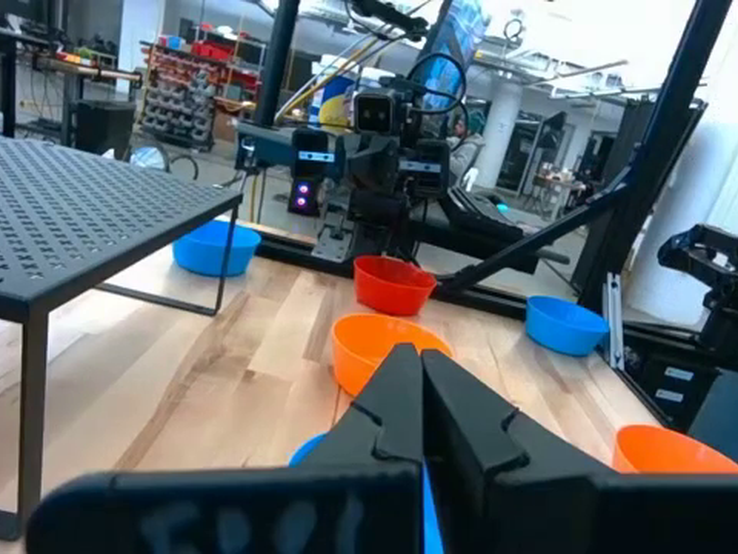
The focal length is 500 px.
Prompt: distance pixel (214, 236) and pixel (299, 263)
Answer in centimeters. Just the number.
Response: 14.4

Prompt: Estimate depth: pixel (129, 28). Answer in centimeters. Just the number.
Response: 381.5

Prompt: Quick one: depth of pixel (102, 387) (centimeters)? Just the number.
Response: 41.1

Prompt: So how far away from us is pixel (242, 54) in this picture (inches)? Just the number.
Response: 143.6

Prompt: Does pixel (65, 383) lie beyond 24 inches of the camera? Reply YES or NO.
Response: NO

